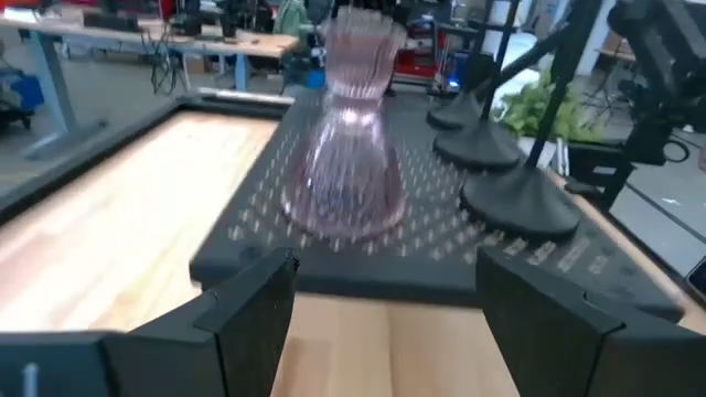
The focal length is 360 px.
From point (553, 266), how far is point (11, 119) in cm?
342.9

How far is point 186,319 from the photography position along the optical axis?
62 mm

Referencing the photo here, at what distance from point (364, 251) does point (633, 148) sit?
828 millimetres

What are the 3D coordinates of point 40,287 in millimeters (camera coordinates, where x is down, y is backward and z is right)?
(71, -294, -263)

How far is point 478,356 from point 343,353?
109 mm

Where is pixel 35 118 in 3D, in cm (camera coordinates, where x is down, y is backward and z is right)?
(-62.1, -263.6, -239.3)

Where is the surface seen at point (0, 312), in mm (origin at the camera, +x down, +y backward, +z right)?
(85, -269, -270)

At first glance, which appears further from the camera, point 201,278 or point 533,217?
point 533,217

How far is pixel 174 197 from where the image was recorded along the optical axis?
0.435m

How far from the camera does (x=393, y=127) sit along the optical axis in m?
0.336

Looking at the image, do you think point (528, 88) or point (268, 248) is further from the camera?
point (528, 88)

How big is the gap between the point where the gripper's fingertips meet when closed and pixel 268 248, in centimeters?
7.3

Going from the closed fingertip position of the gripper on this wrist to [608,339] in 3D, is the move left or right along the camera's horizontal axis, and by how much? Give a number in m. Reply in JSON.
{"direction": "right", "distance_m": 0.031}

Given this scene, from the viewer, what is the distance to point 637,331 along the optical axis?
0.058 m

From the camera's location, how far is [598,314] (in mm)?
64

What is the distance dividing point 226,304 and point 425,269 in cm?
11.3

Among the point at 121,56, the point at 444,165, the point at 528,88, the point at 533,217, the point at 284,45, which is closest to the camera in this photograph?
the point at 533,217

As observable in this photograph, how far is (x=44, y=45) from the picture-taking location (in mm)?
2127

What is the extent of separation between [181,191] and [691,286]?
1.971ft

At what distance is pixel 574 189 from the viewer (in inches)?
22.75

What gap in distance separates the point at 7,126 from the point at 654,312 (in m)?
3.493

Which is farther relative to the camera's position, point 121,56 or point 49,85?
point 121,56

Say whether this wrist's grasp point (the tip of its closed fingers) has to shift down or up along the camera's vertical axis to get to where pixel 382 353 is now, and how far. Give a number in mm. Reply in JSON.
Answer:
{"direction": "down", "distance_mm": 100}

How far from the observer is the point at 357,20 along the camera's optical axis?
15.2 centimetres

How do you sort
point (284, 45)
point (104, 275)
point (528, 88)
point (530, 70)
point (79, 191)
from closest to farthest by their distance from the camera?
point (104, 275) < point (79, 191) < point (528, 88) < point (530, 70) < point (284, 45)

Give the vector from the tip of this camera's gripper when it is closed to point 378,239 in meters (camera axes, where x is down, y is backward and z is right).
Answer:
(0.000, -0.071, 0.001)

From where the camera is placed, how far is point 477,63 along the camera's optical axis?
3.363 m
